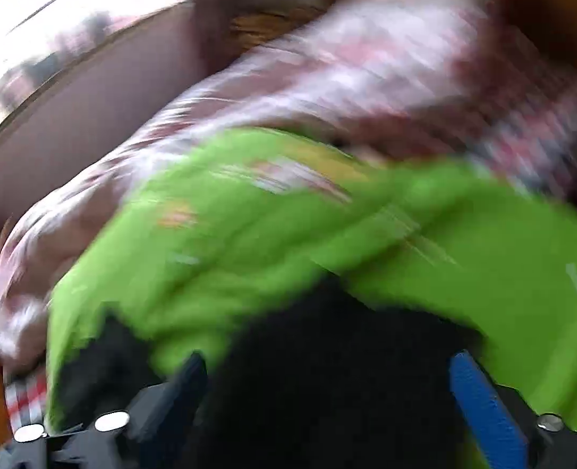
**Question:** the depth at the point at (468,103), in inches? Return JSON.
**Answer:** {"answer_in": 27.5}

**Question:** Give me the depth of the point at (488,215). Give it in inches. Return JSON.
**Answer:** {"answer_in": 9.6}

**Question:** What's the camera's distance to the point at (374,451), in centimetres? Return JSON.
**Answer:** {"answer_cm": 14.7}

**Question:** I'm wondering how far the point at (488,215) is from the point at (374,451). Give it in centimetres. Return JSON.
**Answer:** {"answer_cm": 21.1}

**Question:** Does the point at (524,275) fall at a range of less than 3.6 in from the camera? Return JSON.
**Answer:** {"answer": false}

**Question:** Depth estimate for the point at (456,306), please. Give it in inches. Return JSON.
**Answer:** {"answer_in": 7.9}

